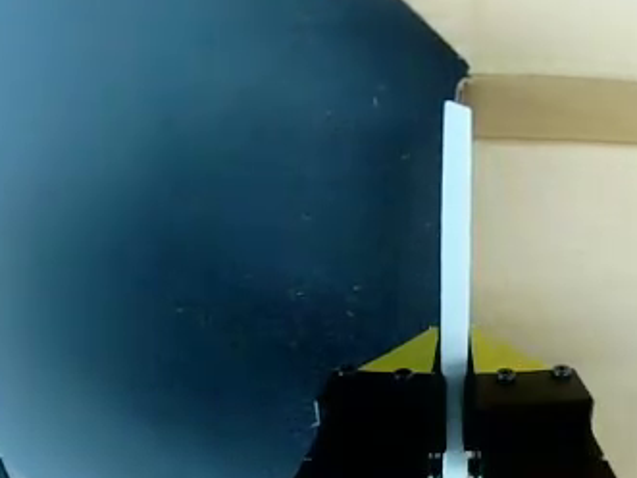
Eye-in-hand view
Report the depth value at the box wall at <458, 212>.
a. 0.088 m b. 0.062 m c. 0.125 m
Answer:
a.
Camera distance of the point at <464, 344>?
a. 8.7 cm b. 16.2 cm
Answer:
a.
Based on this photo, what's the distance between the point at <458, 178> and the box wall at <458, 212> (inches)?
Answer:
0.3 in
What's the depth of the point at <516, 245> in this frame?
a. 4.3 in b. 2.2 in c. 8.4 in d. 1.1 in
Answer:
a.
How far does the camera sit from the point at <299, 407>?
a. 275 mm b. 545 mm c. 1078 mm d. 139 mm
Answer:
d.
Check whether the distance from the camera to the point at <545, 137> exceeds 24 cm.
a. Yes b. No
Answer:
b.
